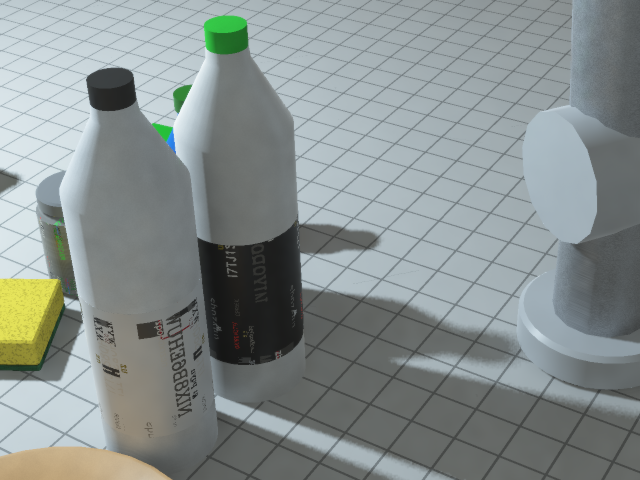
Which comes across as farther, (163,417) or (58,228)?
(58,228)

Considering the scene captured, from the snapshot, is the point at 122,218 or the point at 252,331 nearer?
the point at 122,218

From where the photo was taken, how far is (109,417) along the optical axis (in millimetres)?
853

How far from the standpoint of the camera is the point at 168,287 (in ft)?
2.56

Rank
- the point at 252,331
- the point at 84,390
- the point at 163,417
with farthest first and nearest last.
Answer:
the point at 84,390
the point at 252,331
the point at 163,417

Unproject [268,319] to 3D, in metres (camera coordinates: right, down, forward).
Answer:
(-0.040, 0.062, 0.891)

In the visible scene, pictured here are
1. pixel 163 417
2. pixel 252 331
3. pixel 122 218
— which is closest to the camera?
pixel 122 218

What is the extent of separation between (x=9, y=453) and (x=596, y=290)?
478mm

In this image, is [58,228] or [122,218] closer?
[122,218]

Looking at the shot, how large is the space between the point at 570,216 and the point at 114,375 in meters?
0.36

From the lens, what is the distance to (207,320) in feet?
2.96

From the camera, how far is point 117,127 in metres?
0.73

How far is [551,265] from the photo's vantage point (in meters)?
1.08

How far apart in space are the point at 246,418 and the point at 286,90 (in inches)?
22.59

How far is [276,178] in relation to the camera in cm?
82.9

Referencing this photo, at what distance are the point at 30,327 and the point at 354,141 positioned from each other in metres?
0.46

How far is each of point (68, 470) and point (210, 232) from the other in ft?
0.68

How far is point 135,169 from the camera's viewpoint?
73.8cm

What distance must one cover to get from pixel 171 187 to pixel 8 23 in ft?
3.06

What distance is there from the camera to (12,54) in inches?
59.10

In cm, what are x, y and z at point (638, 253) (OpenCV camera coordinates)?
(24.7, 1.0, 89.1)

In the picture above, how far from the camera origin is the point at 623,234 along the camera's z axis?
34.54 inches

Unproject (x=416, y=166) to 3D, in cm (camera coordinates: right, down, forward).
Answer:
(10.4, -7.9, 123.5)
